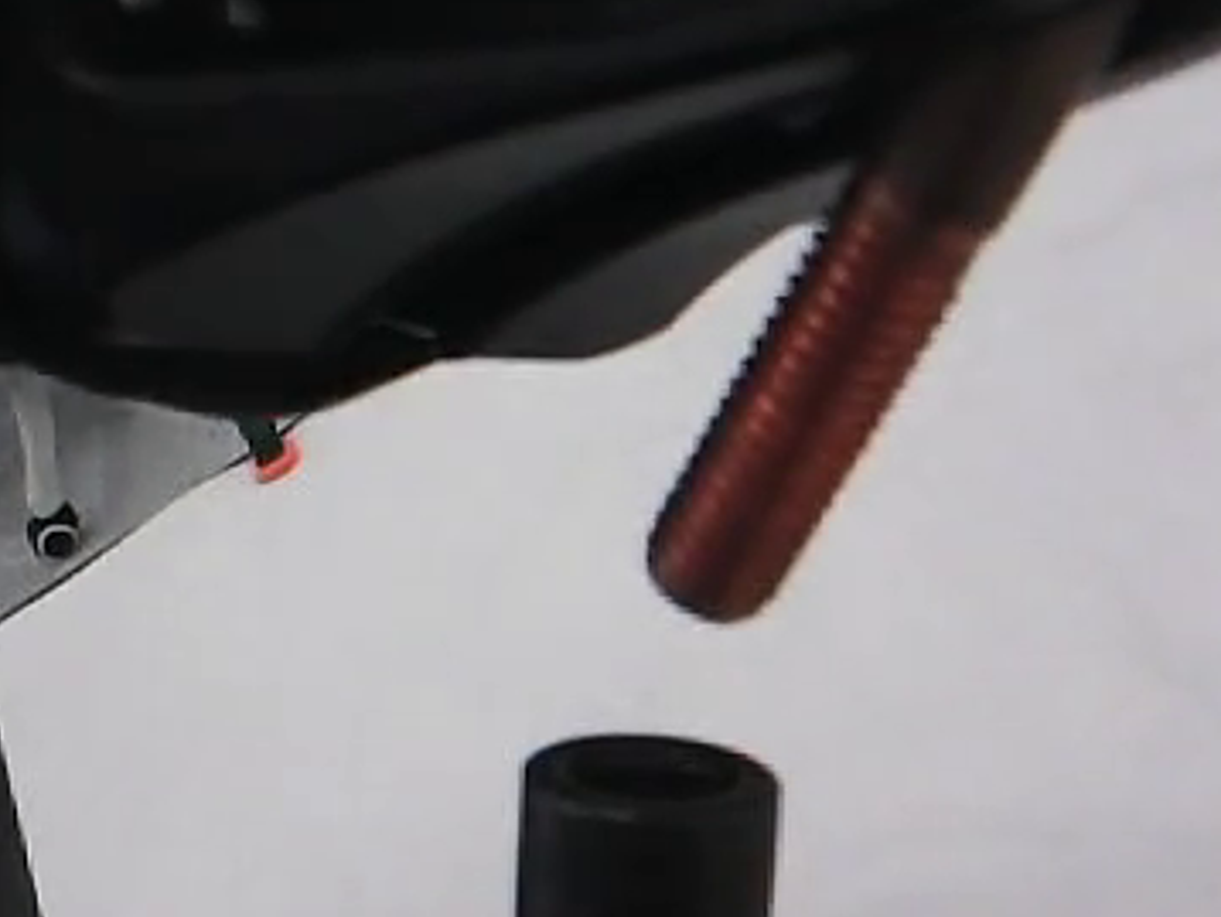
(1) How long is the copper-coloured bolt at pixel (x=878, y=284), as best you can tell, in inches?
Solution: 1.5
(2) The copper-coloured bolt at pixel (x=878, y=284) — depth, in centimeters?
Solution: 9.1
